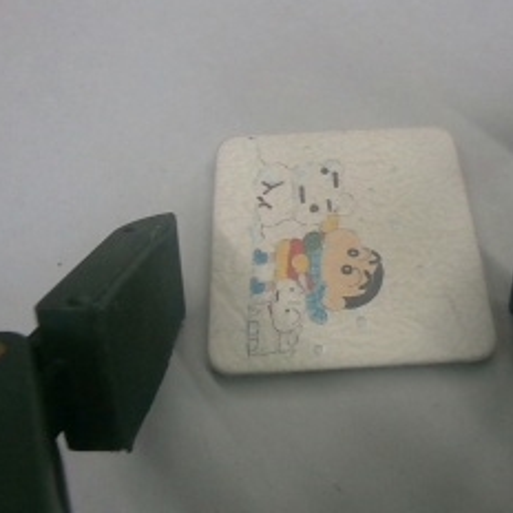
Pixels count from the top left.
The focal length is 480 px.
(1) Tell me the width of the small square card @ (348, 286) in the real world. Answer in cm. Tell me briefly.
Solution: About 5.6 centimetres.
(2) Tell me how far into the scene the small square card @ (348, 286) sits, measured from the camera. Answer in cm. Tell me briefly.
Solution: Close to 9.9 centimetres.
